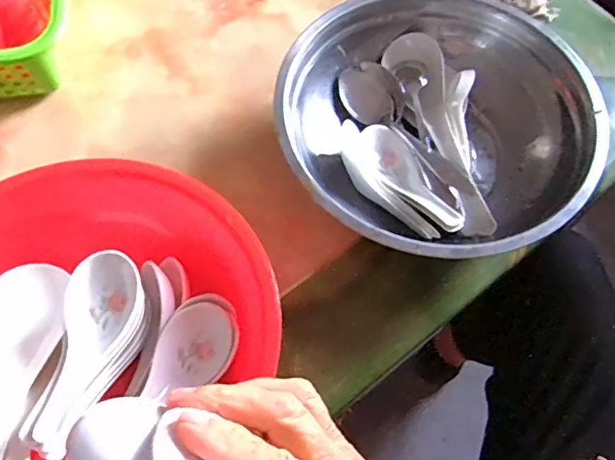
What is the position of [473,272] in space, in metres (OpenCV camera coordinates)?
(0.137, 0.035, 0.450)

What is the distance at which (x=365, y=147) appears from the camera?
48.6 centimetres

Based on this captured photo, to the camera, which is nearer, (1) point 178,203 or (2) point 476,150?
(1) point 178,203

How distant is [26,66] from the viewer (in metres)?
0.49

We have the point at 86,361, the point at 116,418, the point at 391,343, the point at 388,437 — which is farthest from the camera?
the point at 388,437

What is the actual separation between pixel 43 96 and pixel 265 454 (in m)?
0.44

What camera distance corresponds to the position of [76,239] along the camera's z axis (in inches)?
16.45

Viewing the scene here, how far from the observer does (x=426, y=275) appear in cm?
45.5

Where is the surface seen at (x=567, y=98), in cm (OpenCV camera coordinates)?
(22.0, -11.1, 46.1)

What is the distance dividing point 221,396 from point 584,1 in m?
0.59

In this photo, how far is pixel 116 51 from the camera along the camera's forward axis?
1.830 ft

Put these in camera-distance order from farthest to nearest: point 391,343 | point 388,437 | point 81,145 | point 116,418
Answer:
point 388,437, point 81,145, point 391,343, point 116,418

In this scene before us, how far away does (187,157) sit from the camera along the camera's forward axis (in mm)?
498

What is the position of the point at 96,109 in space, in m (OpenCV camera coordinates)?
(-0.192, -0.110, 0.526)

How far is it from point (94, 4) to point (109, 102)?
12.3 centimetres

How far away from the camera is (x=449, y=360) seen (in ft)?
2.65

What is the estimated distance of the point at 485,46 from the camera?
494mm

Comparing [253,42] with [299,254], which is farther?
[253,42]

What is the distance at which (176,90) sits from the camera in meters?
0.54

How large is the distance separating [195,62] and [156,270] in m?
0.25

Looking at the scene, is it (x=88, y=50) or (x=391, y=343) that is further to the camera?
(x=88, y=50)

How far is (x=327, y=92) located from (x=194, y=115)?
0.12 meters

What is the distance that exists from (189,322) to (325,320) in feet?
0.37
